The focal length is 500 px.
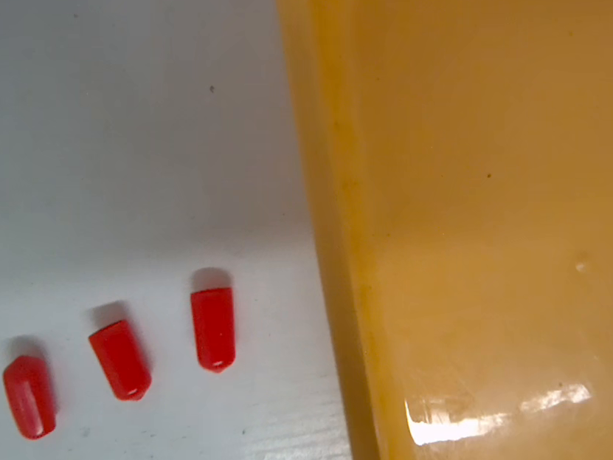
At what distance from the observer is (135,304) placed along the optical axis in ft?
0.53

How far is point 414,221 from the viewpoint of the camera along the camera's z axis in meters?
0.15

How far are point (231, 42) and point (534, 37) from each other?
0.09m

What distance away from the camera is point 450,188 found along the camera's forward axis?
0.500 feet

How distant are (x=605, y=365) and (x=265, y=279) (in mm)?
116

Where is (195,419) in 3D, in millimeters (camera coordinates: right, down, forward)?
(-37, 59, 167)

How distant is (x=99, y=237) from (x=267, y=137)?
6.0 cm

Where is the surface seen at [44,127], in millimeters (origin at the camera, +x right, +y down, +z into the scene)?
(-79, -29, 155)

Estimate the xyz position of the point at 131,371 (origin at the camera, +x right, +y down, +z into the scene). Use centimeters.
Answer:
(-5.4, 4.2, 15.7)

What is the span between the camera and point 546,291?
15.6 cm

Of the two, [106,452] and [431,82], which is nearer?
[431,82]

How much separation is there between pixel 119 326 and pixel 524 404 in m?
0.13

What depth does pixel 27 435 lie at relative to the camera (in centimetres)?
15.9

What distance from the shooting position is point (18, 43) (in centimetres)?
15.1

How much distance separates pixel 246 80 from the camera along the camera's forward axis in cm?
15.1

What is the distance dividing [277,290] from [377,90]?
0.07 meters

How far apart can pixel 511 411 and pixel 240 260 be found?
0.335 feet

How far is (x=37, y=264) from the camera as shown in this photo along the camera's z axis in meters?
0.16

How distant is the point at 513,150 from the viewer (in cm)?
15.0
